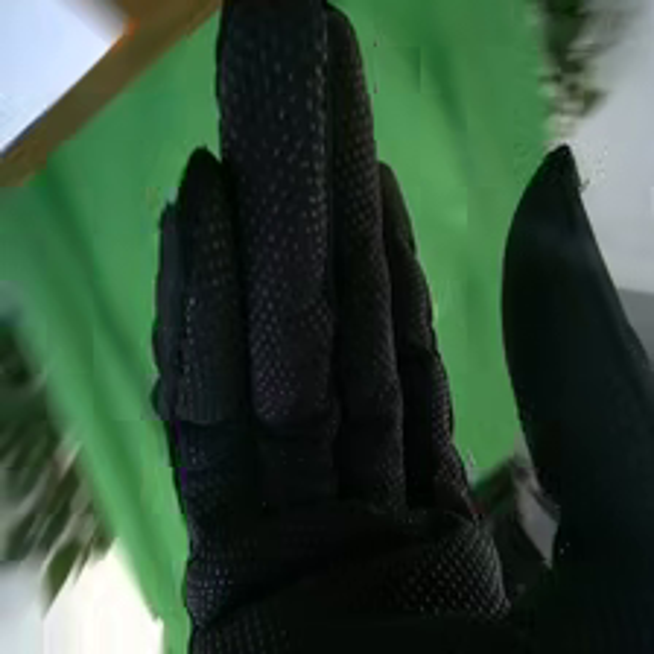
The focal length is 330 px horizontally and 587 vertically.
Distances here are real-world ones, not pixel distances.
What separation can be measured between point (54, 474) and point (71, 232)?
1.98 meters

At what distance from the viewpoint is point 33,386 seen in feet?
7.98

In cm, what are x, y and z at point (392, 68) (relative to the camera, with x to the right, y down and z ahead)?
(21.9, -50.5, 115.1)

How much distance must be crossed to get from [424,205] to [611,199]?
2.21m

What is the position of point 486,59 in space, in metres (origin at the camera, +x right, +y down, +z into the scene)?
(0.560, -0.535, 1.175)

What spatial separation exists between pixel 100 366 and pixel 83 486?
1.93m

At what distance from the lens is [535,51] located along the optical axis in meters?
1.18

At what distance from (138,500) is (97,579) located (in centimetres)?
203.1

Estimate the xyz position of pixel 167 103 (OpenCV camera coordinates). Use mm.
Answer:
(-570, -437, 1150)

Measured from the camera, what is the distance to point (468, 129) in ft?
3.98

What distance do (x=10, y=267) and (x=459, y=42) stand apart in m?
1.65

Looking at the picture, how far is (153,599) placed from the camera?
4.258 feet

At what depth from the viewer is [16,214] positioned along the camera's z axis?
1143mm

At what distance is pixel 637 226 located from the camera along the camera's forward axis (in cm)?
254.1

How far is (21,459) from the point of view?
2382mm

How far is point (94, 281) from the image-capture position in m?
1.20

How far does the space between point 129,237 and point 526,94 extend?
1484 mm

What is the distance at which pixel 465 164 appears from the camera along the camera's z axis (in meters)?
1.24
